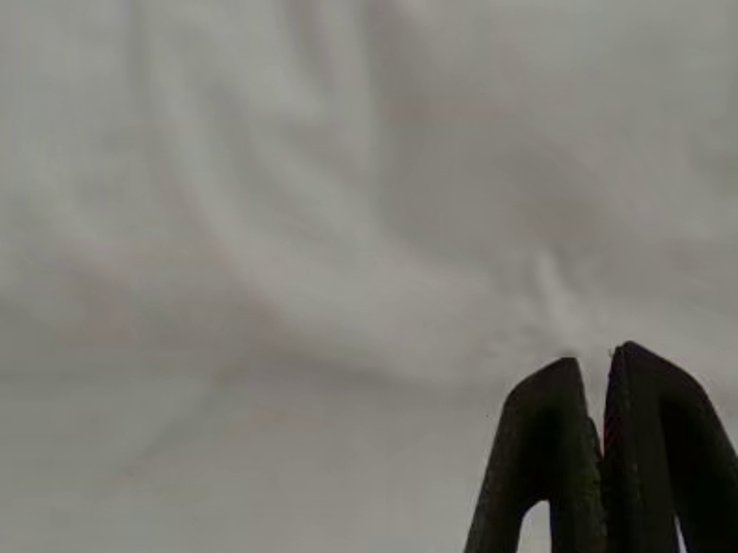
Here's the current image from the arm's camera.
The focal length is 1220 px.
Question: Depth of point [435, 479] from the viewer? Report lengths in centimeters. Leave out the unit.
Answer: 36.2

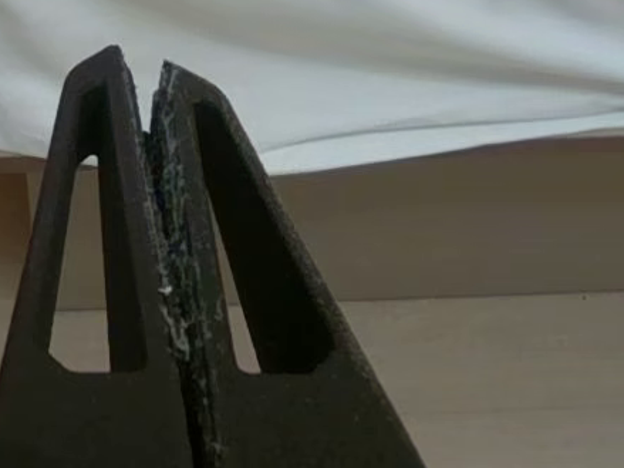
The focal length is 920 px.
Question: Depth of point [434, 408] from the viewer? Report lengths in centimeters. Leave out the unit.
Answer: 94.8

